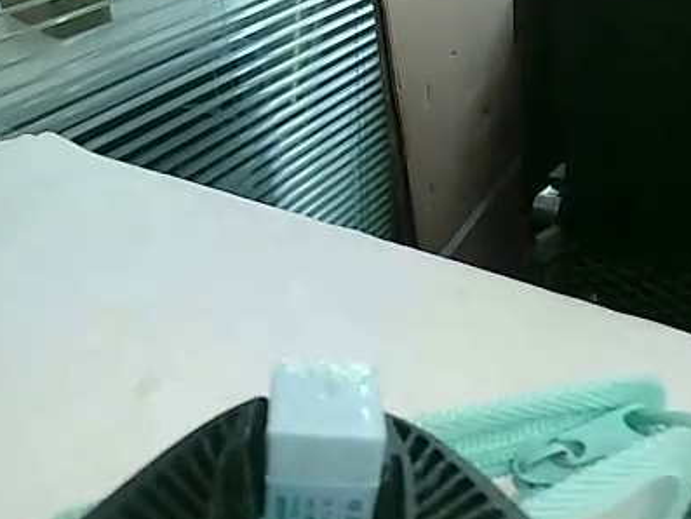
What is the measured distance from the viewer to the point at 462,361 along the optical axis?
17.74 inches

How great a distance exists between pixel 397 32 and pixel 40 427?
0.809m

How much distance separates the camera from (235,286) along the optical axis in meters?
0.520

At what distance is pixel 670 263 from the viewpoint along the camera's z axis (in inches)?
28.43

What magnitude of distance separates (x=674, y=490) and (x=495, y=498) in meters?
0.087

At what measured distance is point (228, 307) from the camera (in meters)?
0.503

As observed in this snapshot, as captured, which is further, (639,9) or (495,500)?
(639,9)

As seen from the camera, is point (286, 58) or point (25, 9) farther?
point (286, 58)

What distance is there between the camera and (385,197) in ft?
4.440

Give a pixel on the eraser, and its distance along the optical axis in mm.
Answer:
(326, 500), 122 mm

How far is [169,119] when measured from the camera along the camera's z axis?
93.2 centimetres

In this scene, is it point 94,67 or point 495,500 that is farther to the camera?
point 94,67

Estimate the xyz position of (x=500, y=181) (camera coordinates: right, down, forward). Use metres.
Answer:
(0.294, -0.147, 1.505)

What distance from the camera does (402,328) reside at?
47.7cm

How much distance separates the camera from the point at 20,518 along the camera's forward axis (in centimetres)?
37.7

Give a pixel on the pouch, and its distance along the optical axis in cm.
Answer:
(549, 424), 18.1 cm

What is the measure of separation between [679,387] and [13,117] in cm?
64.5

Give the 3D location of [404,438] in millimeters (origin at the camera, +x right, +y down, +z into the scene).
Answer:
(10, 29, 128)

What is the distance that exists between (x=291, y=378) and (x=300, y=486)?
0.68 inches
